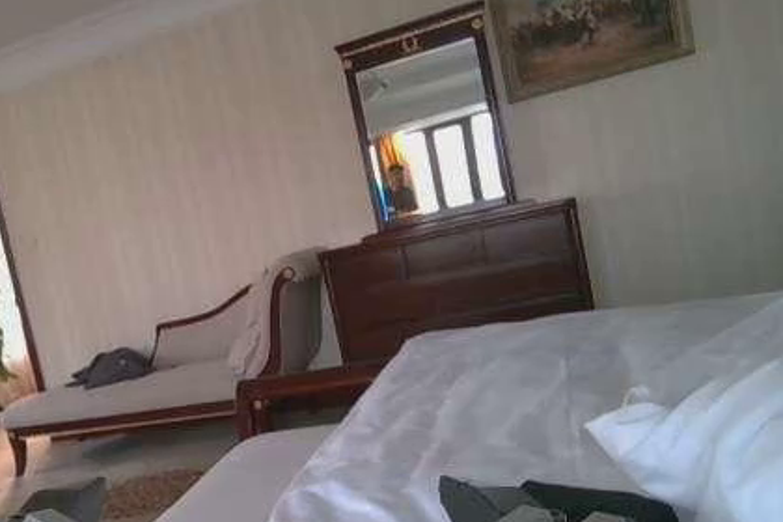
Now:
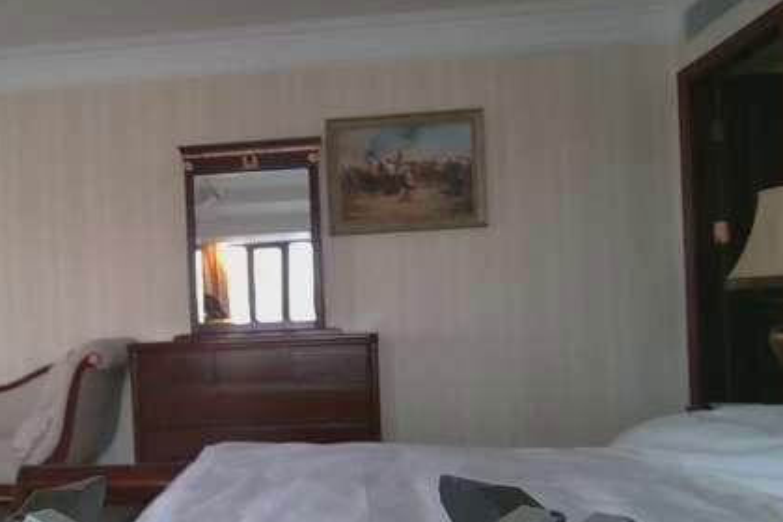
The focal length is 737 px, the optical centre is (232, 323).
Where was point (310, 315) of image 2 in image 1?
[500, 191]
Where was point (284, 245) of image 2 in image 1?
[464, 120]
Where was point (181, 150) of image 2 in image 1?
[338, 49]
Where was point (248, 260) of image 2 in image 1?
[428, 144]
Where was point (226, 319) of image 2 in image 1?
[414, 211]
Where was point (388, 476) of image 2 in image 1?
[591, 342]
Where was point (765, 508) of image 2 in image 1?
out of view
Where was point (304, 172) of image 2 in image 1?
[471, 41]
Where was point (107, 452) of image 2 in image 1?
[316, 358]
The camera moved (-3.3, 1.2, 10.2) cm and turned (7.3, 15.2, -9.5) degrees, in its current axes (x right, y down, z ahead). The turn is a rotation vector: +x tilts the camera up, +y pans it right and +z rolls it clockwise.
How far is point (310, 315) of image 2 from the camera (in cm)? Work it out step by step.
Match in image 1: (500, 191)
Lens distortion: small
Corrected for the turn = (500, 191) rotated by (-7.3, -15.2, 9.5) degrees = (302, 318)
Parallax in x = 302 - 310 = -8 px, too small to triangulate
Depth by eye ≈ 379.7 cm
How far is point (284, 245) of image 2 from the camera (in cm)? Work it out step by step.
Match in image 1: (464, 120)
Lens distortion: small
Corrected for the turn = (464, 120) rotated by (-7.3, -15.2, 9.5) degrees = (279, 248)
Parallax in x = 279 - 284 = -5 px, too small to triangulate
Depth by eye ≈ 380.6 cm
